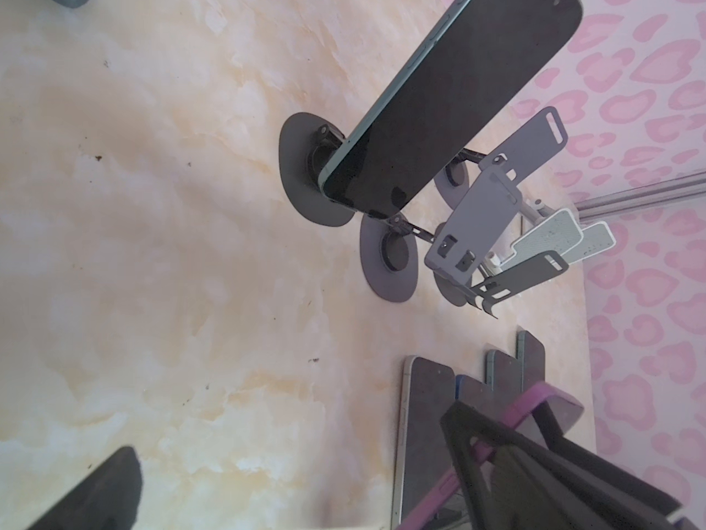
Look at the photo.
**In this view, are the fingertips located to the right of the phone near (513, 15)? (Y/N)**
N

**Gripper should back off from the phone. Down or up in the image?**
down

